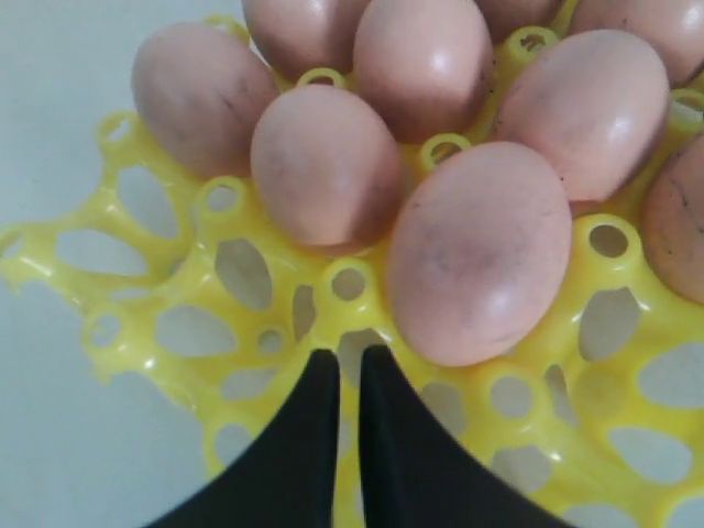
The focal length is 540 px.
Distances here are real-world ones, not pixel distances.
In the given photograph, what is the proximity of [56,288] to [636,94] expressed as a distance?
0.176 m

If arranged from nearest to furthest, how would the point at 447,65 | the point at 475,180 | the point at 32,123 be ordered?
the point at 475,180, the point at 447,65, the point at 32,123

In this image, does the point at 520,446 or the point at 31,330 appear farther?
the point at 31,330

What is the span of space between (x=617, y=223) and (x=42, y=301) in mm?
201

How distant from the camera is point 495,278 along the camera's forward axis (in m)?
0.121

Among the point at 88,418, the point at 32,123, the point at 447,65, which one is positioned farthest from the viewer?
the point at 32,123

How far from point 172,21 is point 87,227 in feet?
0.417

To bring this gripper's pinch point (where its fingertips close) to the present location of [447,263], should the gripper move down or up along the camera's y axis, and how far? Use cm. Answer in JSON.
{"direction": "up", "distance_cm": 2.7}

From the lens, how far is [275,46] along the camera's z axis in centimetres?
18.0

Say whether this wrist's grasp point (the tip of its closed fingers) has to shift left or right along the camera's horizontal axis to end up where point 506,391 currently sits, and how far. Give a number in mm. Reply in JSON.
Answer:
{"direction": "right", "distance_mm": 41}

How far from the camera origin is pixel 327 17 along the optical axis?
17.3 centimetres

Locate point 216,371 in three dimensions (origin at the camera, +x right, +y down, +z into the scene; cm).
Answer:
(-4.0, 3.9, 16.2)

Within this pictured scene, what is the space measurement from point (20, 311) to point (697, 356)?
23.7 cm

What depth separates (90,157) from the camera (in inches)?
9.28

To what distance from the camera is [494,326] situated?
126 millimetres

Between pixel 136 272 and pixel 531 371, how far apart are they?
5.59 inches

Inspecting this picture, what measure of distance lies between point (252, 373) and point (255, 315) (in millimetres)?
20

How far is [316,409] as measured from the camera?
91 mm

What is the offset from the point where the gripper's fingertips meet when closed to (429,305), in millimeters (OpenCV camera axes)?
(19, -17, 9)

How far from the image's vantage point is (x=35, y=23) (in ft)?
0.906

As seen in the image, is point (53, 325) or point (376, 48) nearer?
point (376, 48)

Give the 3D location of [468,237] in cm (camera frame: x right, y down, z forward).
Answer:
(2.7, -0.1, 12.2)

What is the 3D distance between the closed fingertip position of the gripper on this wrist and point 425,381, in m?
0.039

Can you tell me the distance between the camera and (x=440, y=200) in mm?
128

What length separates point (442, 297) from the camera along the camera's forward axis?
0.416ft

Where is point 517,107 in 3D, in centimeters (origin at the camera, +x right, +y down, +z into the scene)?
(4.5, -3.6, 14.5)
